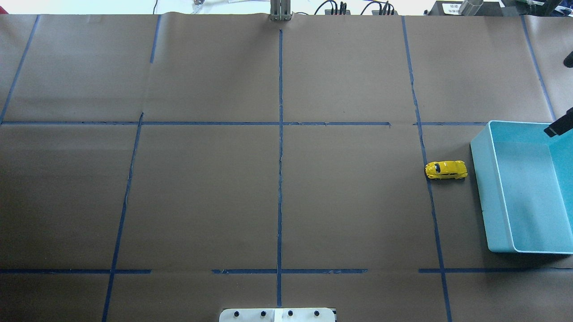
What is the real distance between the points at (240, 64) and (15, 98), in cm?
66.2
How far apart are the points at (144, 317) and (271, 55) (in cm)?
78.8
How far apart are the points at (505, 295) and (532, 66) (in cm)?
70.2
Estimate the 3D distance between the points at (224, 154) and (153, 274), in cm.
34.5
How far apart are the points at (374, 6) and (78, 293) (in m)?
1.29
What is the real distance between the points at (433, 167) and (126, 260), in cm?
81.1
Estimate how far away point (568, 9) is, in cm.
114.3
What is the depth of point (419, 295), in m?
0.74
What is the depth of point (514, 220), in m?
0.79
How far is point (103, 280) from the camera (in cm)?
74.5
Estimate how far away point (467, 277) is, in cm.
75.9
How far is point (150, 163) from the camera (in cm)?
85.3
